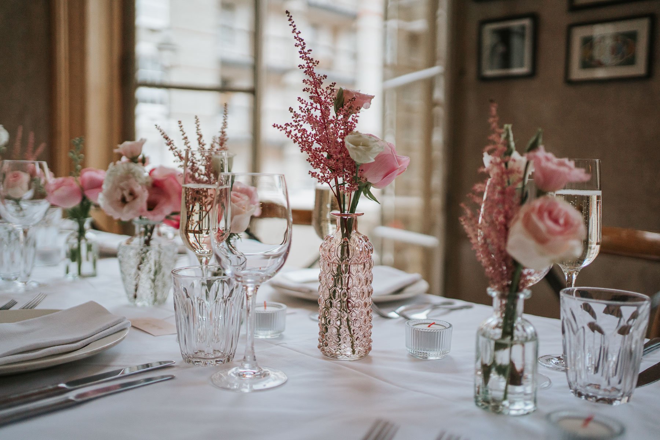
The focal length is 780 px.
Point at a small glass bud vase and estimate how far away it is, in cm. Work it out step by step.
Position in the image: (346, 292)
Edges: (344, 360), (347, 213)
Size in pixels = √((347 − 344)² + (360 − 213)²) = 147 px
True size ≈ 15.7 cm
Distance = focal length × true size ÷ size in pixels = 780 × 15.7 ÷ 147 = 83.3 cm
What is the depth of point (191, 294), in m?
0.807
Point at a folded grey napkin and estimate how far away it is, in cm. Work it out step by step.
Position in the image: (378, 284)
Edges: (270, 282), (420, 279)
Size in pixels = √((420 − 270)² + (282 − 279)²) = 150 px
True size ≈ 21.5 cm
Distance = focal length × true size ÷ size in pixels = 780 × 21.5 ÷ 150 = 111.8 cm
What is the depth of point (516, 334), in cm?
68.2
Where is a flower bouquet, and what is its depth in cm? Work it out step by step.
Position in the image: (348, 185)
Edges: (287, 11), (353, 359)
Size in pixels = √((353 − 287)² + (359 − 11)²) = 354 px
True size ≈ 37.6 cm
Distance = focal length × true size ÷ size in pixels = 780 × 37.6 ÷ 354 = 82.8 cm
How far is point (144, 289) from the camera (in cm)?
105.0
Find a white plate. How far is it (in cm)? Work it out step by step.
Position in the image: (377, 298)
Edges: (276, 290), (428, 289)
Size in pixels = √((428 − 276)² + (290 − 289)²) = 152 px
True size ≈ 20.9 cm
Distance = focal length × true size ÷ size in pixels = 780 × 20.9 ÷ 152 = 107.2 cm
